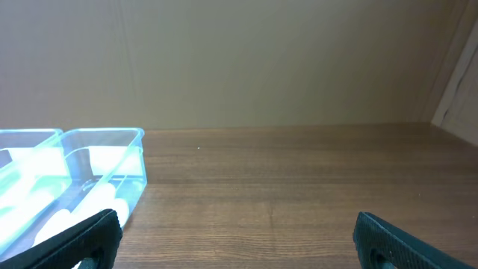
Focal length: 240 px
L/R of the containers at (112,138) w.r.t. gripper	left
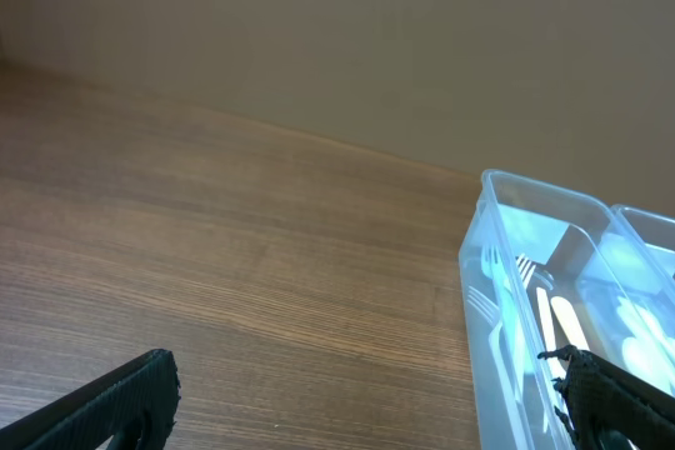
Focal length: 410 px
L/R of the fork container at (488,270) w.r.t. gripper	right
